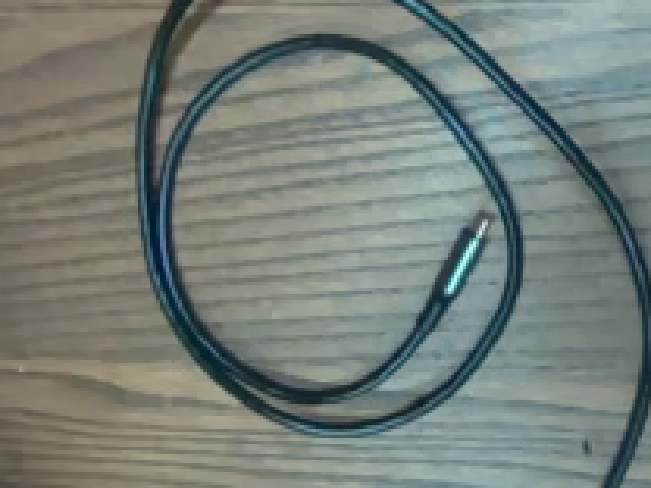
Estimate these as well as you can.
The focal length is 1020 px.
Query: Give the depth of the point at x=399, y=86 relative to the camera. Roughly is fine.
Result: It's 34 cm away.
Query: What's the depth of the point at x=261, y=220 in this frame? Roughly is fine.
Result: It's roughly 36 cm from the lens.
Query: For the point at x=618, y=398 and the point at x=67, y=414, whose distance to the camera is larger?
Result: The point at x=67, y=414, by depth.
Query: Can you measure the point at x=618, y=398 to the point at x=399, y=86? Roughly is fine.
Result: They're about 13 cm apart.
Query: Between the point at x=104, y=179 and the point at x=67, y=414, how far is it? Roughly is fine.
Result: My estimate is 9 cm.
Query: i need the depth for the point at x=471, y=248
Roughly is fine.
Result: 33 cm.
